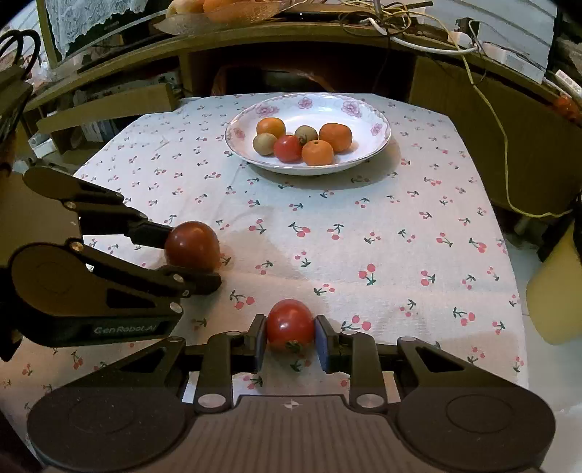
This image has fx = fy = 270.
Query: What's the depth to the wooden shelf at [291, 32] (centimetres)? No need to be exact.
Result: Roughly 30 cm.
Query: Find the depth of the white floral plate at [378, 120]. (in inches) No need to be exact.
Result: 10 in, roughly.
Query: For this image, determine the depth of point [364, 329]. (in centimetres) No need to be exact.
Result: Estimated at 16 cm.
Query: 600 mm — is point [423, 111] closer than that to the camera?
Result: yes
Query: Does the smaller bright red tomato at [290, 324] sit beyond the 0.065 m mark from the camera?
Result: yes
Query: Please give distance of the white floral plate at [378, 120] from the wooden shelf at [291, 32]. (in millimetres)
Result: Roughly 206 mm.
